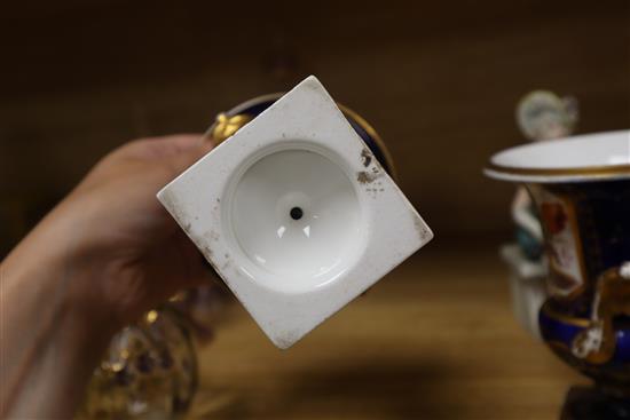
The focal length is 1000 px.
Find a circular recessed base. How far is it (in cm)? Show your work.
Pixel: (296, 220)
Opposite edges: (277, 151), (314, 286)
Size in the image = √((314 − 277)² + (286 − 151)²) = 140 px
True size ≈ 5.8 cm
Depth = focal length × true size / size in the image = 1000 × 5.8 / 140 = 41.4 cm
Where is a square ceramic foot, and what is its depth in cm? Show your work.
Pixel: (296, 214)
Opposite edges: (227, 141), (367, 287)
Size in the image = √((367 − 227)² + (287 − 141)²) = 202 px
True size ≈ 8.1 cm
Depth = focal length × true size / size in the image = 1000 × 8.1 / 202 = 40.1 cm
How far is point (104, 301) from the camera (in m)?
0.521
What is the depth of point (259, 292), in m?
0.402
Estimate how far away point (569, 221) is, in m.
0.490
